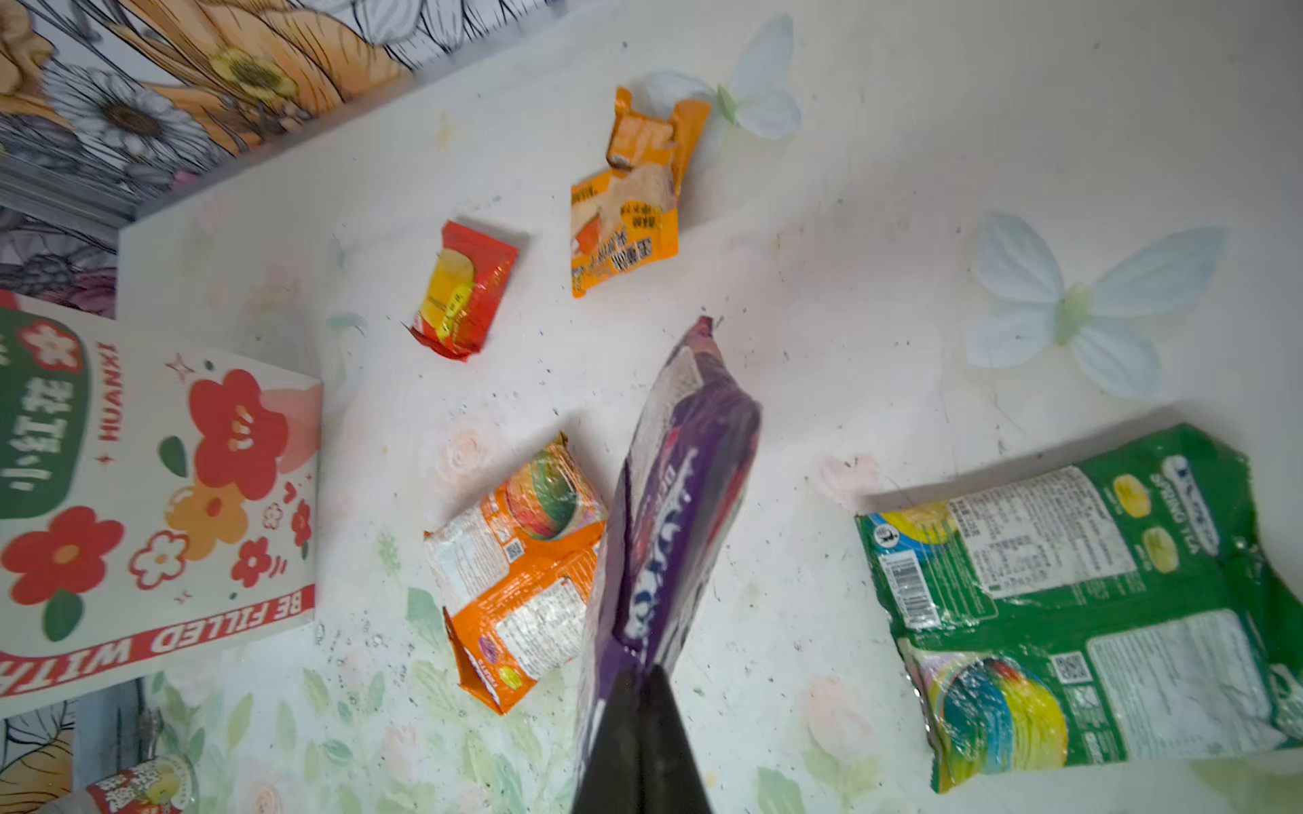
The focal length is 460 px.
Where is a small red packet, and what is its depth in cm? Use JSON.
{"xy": [472, 269], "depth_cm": 35.0}
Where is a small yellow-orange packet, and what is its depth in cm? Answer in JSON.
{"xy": [626, 201], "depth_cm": 29.3}
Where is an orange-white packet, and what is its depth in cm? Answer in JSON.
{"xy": [513, 555], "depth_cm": 30.7}
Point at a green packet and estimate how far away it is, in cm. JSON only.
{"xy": [1097, 617], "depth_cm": 20.8}
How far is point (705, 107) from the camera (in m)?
0.303
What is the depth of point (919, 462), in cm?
26.1
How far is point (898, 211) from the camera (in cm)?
27.4
